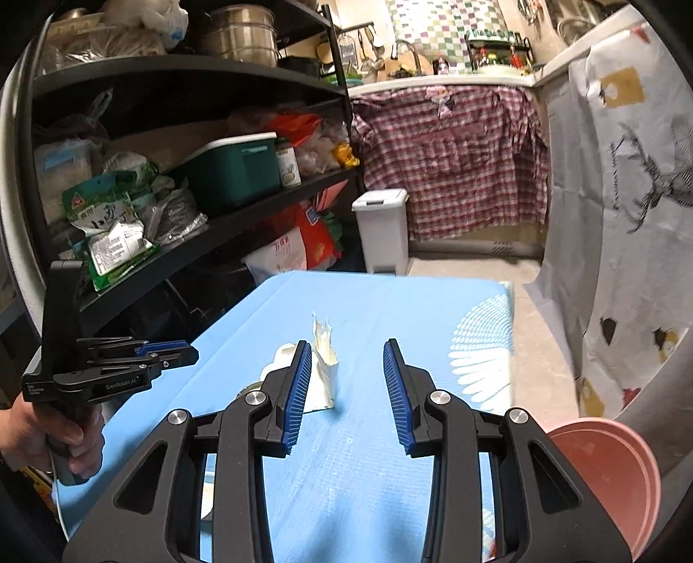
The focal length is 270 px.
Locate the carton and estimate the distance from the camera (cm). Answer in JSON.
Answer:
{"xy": [325, 368], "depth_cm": 23.0}

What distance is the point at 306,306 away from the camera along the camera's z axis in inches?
17.46

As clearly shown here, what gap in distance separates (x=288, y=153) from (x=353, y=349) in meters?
0.593

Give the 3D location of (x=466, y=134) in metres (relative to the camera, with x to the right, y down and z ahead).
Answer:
(0.476, -0.594, 0.856)

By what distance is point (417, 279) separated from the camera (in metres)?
0.457

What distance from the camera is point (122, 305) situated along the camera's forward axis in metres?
0.289

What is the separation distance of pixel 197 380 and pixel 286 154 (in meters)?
0.615

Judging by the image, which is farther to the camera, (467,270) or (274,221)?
(467,270)

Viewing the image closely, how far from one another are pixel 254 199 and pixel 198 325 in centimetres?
33.1

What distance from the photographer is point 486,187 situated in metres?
0.928

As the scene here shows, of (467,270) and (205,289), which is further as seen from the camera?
(467,270)

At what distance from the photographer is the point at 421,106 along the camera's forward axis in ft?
2.837

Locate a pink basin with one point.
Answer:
[606, 468]

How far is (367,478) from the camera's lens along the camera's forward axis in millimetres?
182

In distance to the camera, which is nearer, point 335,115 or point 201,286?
point 201,286

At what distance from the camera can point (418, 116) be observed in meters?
0.892

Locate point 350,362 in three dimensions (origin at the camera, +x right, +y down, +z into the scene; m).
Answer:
(0.005, 0.095, 0.315)

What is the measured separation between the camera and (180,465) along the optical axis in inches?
1.67

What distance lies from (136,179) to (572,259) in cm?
106.7
